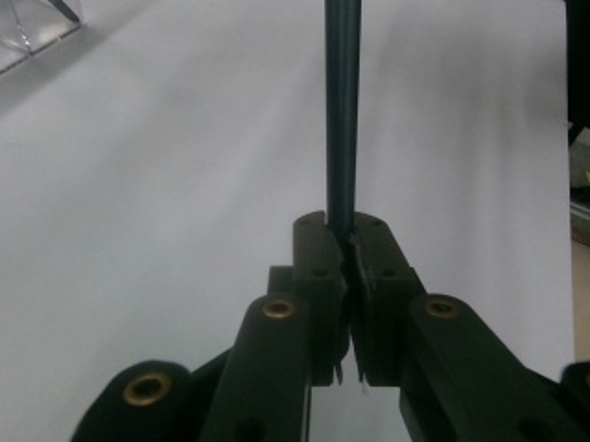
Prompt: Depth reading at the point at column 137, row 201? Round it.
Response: 7in

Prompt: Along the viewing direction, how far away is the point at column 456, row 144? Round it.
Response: 9in

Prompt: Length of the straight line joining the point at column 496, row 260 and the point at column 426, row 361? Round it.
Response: 6in

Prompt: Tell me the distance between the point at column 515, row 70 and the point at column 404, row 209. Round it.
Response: 7in

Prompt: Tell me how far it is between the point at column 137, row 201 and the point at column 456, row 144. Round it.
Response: 7in

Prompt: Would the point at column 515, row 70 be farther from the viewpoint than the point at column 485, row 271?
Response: yep

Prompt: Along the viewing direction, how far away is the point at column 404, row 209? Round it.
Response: 8in

